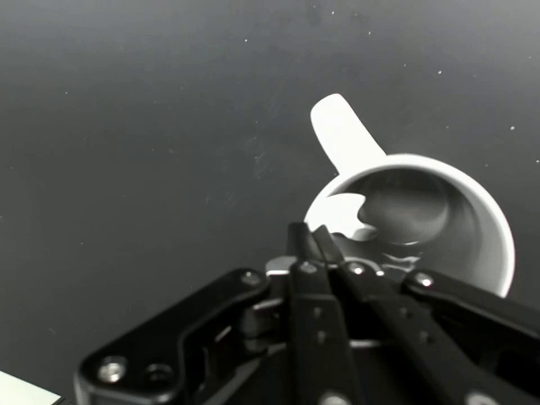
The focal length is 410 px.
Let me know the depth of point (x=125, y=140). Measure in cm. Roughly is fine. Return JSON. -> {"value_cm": 36}
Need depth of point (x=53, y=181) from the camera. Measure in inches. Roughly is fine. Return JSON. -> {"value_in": 16}
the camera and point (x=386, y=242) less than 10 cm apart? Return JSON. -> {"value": false}
